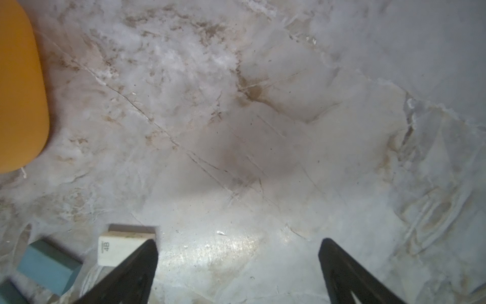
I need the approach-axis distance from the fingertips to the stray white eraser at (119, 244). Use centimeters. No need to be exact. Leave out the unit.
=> 3
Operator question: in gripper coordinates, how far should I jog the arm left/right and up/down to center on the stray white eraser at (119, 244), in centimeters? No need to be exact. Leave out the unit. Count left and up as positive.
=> [10, -4]
